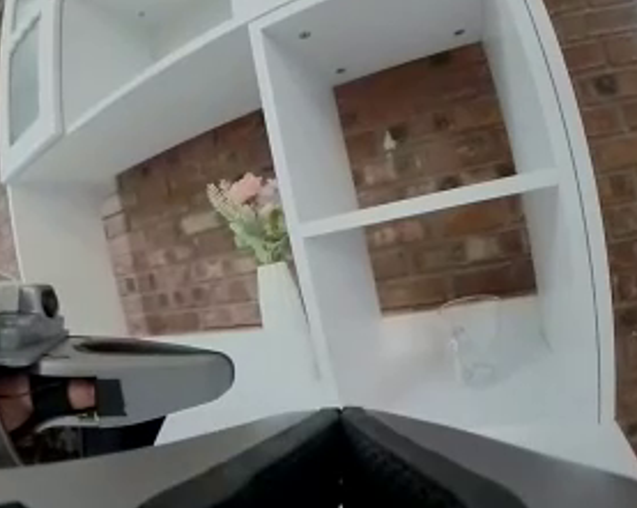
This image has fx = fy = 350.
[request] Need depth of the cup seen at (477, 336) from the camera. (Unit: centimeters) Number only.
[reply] 52.7
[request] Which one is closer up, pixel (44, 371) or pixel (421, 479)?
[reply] pixel (421, 479)
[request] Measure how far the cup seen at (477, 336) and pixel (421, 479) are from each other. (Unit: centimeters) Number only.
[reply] 52.4
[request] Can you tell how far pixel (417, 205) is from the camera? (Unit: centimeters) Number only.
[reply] 31.7
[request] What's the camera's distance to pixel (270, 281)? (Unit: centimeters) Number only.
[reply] 57.6
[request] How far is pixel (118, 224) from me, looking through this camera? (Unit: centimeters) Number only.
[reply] 95.1
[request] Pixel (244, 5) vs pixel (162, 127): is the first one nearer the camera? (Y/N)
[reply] Y
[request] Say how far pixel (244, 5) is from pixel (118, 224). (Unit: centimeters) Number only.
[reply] 80.5
